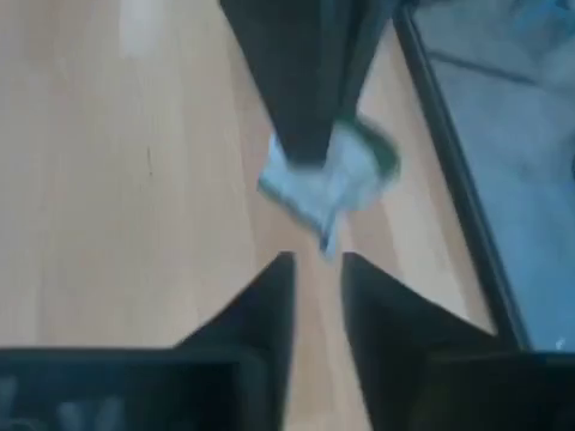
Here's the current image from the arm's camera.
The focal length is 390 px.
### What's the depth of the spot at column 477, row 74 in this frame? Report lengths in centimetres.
Roughly 259.4 centimetres.

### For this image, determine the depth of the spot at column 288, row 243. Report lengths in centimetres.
Approximately 30.9 centimetres.

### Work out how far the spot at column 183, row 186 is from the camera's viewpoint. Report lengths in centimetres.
I'd estimate 28.7 centimetres.

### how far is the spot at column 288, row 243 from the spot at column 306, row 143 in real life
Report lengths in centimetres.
The distance is about 20.3 centimetres.

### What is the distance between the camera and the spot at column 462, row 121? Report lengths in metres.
It's roughly 2.271 metres from the lens.

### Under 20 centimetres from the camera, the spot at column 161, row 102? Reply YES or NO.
NO

